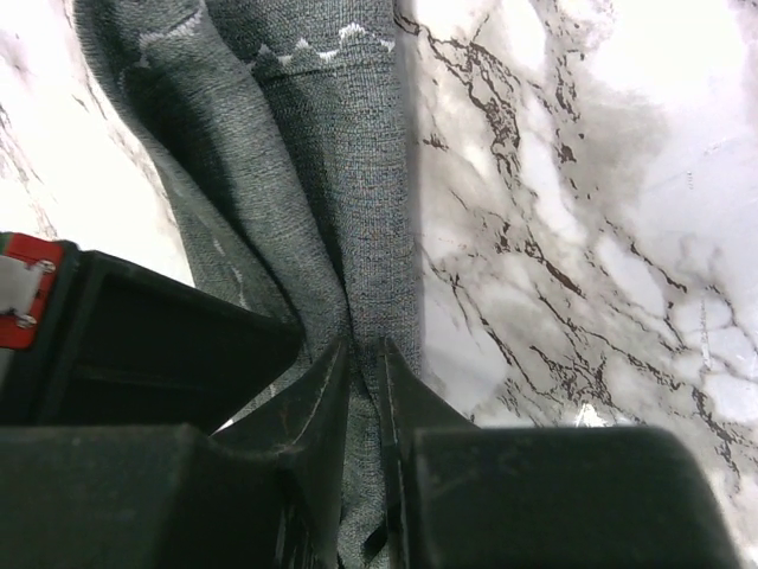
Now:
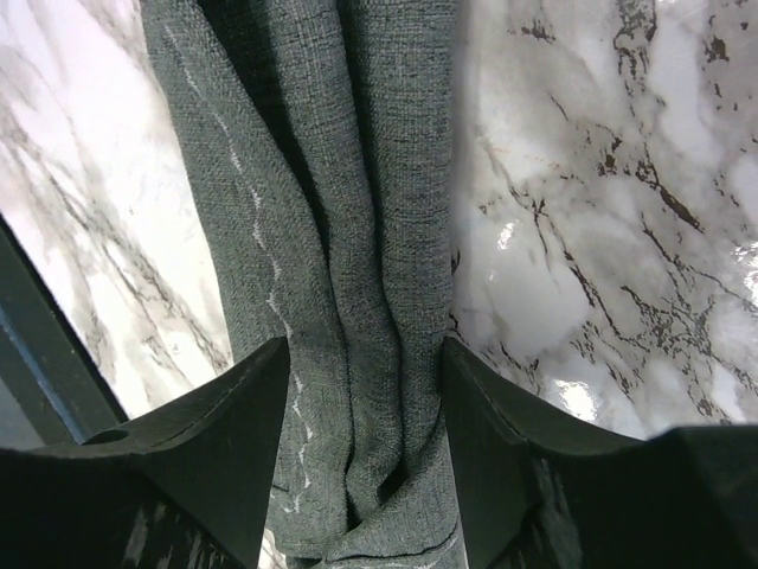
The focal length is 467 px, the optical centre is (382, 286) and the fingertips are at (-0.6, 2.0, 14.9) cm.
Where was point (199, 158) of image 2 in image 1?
[190, 246]
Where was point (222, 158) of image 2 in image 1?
[207, 244]
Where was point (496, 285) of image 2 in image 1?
[431, 348]
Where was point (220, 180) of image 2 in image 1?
[208, 262]
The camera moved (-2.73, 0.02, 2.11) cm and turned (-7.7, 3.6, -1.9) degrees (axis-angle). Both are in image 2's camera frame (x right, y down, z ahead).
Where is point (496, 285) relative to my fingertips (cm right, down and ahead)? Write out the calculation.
Match in image 1: (431, 348)
Lens distortion: small
Corrected for the turn = (431, 348) rotated by (7.7, -3.6, 1.9) degrees = (400, 286)
Disparity in x = 400 - 496 = -96 px
Pixels from centre = 400 - 382 = 18 px
Depth = (focal length * move right - pixels from centre * move ahead) / disparity = (467 * (-2.73) - 18 * 2.11) / (-96) = (-1274.91 - 37.98) / (-96) = -1312.89 / (-96) = 13.7 cm
Right of the camera = (x - centre x) * depth / focal length = (496 - 382) * 13.7 / 467 = 3.3 cm
Down from the camera = (y - centre y) * depth / focal length = (285 - 286) * 13.7 / 467 = 0.0 cm
From the fingertips = (right, down, depth) - fingertips = (3.3, 0.0, 13.7) - (-0.6, 2.0, 14.9) = (3.9, -2.0, -1.2) cm
Would the fingertips close on that exact spot? no
